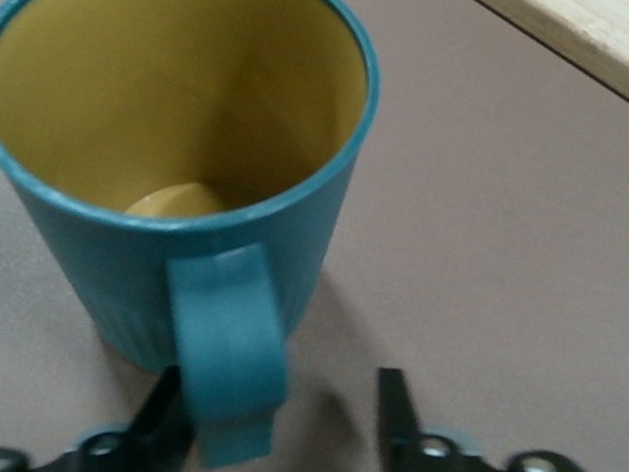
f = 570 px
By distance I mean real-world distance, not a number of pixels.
Between the point at x=559, y=406 and the point at x=441, y=363, the distance is 0.04 m.
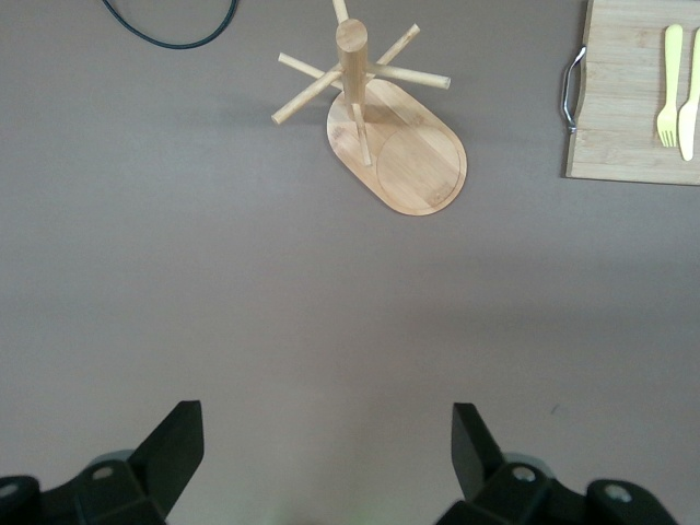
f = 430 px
Between the point at x=273, y=315 and the point at x=485, y=26, the distance is 0.51 m.
